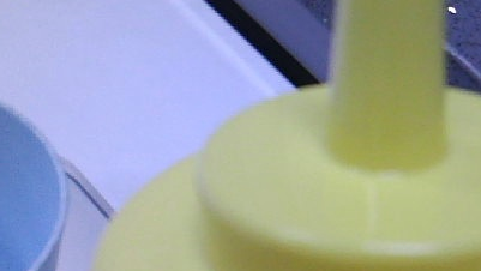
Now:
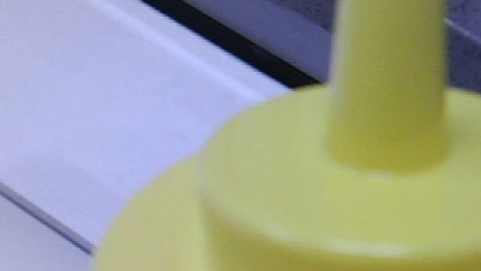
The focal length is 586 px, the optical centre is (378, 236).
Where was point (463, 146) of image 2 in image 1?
moved
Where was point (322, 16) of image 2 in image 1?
hidden
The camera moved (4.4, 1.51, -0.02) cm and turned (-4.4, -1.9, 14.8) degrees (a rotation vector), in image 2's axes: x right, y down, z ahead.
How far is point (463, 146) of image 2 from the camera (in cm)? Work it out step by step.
In image 1: it moved, so can't triangulate
Estimated depth ≈ 6.6 cm
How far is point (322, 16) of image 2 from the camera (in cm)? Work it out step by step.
In image 1: hidden, so can't triangulate
Estimated depth ≈ 28.9 cm
